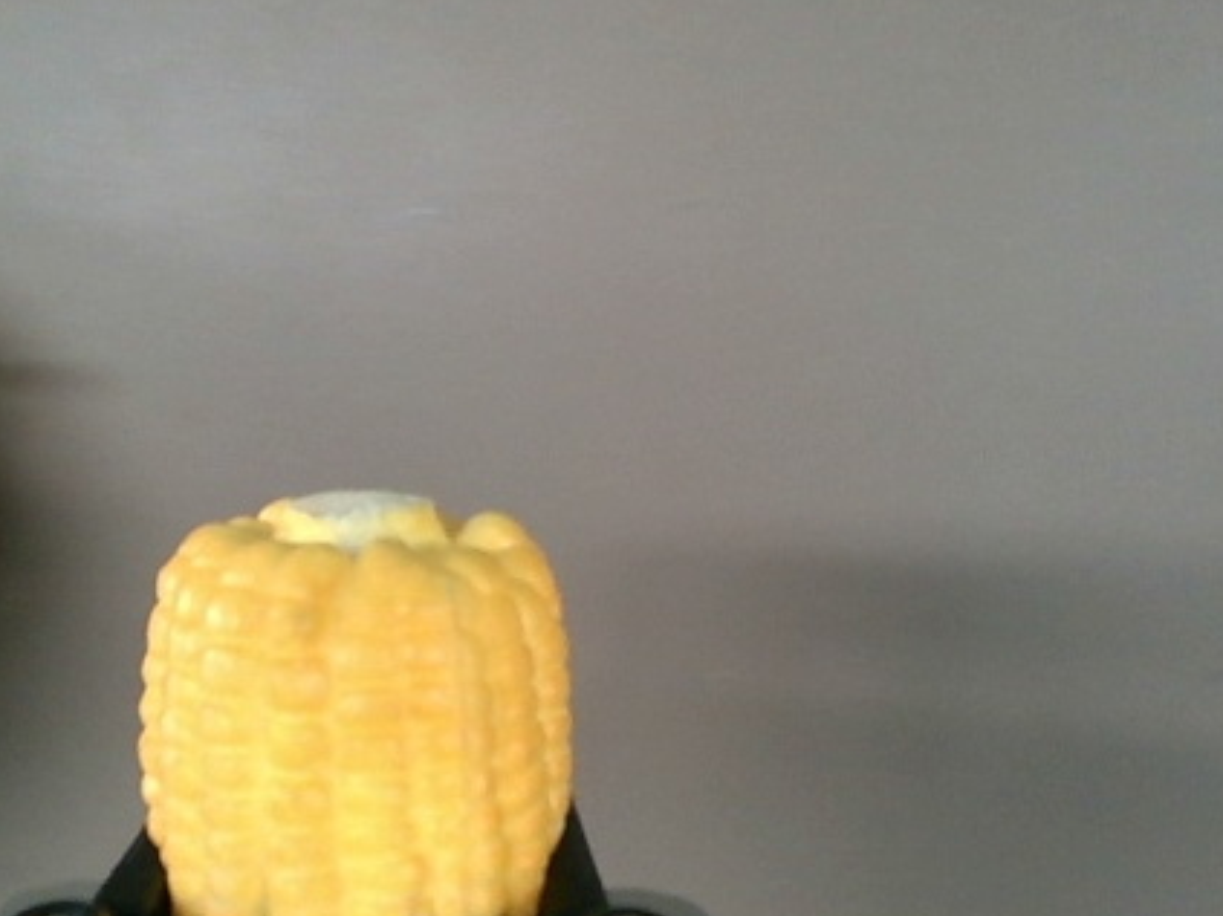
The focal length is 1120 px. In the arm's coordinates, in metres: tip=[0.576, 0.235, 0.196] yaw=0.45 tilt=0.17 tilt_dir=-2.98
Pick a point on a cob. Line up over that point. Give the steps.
Cob: pixel (357, 790)
Where the gripper would land: (378, 839)
Error right in the image: about 0.009 m
Error up in the image: about 0.027 m
Image right, in the arm's axes = (cos(yaw), sin(yaw)) = (cos(0.45), sin(0.45)) = (0.900, 0.435)
Image up, in the arm's axes = (-sin(yaw), cos(yaw)) = (-0.435, 0.900)
Move = error right * image right + error up * image up = 0.009 * (0.900, 0.435) + 0.027 * (-0.435, 0.900) = (-0.004, 0.028) m
Goal = tip + move = (0.576, 0.235) + (-0.004, 0.028) = (0.572, 0.263) m
Length of the move = sqrt((-0.004)^2 + 0.028^2) = 0.028 m
Lined up before the move (within 0.02 m)? 0.028 >= 0.02, so no
